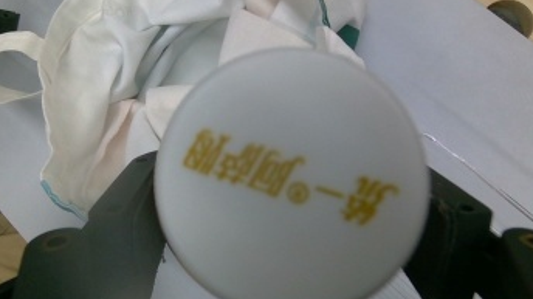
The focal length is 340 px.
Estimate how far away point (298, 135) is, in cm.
7.3
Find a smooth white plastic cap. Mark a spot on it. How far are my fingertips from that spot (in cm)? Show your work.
Where the fingertips would meet: at (267, 177), depth ~ 11.2 cm
Smooth white plastic cap: at (293, 172), depth ~ 7.2 cm
Ahead = object depth - fingertip depth = 7.2 - 11.2 = -4.0 cm
Right of the fingertips ~ 0.2 cm
Down from the fingertips ~ -0.4 cm
Straight-line distance = sqrt(ahead**2 + right**2 + down**2) = sqrt((-4.0)**2 + 0.2**2 + (-0.4)**2) = 4.0 cm
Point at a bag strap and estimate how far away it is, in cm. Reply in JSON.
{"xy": [24, 42], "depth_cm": 26.3}
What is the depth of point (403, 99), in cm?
33.0
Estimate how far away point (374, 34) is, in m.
0.34
